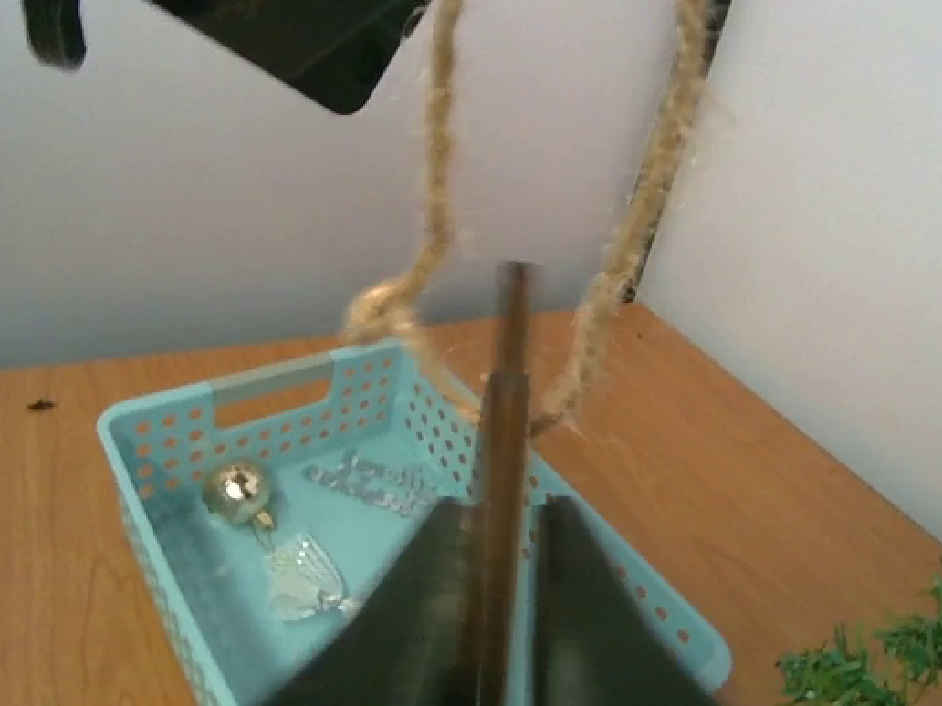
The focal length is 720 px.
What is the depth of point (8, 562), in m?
0.39
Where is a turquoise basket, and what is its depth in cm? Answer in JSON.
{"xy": [382, 415], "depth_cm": 52.4}
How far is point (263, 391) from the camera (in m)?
0.45
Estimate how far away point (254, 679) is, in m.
0.36
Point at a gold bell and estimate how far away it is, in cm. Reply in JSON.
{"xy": [236, 491], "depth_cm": 42.6}
